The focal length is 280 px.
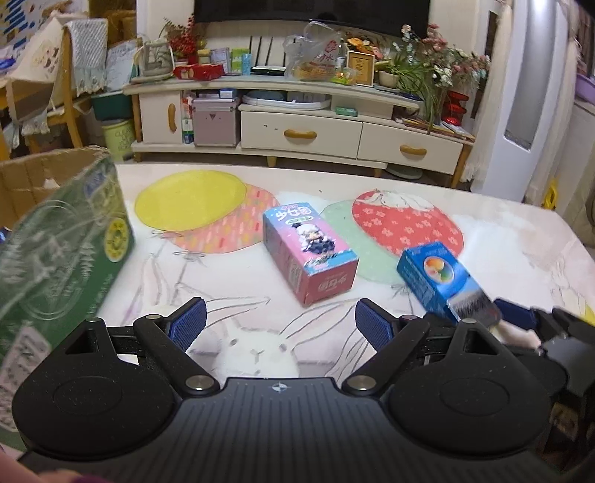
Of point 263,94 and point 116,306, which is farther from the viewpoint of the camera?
point 263,94

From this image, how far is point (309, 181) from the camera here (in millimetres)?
339

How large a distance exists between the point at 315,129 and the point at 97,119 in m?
1.126

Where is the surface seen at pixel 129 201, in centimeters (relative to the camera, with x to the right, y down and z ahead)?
(-18.3, -4.1, 29.3)

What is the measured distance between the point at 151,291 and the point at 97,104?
1.405 metres

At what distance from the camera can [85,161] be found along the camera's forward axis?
171 millimetres

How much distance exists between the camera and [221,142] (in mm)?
1125

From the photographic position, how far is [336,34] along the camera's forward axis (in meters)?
0.861

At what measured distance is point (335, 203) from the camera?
0.302 m

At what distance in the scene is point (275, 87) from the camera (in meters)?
1.006

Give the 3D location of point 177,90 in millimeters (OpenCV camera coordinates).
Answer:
(-447, -617, 1003)

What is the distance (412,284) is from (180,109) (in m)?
1.169

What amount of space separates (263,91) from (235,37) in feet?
1.250

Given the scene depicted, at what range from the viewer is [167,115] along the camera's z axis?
1.074 m

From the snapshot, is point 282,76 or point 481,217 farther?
point 282,76

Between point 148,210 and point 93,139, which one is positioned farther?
point 93,139

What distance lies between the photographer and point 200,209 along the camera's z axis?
284 mm

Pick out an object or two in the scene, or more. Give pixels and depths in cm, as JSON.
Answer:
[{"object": "green carton", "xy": [55, 259], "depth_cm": 12.5}]
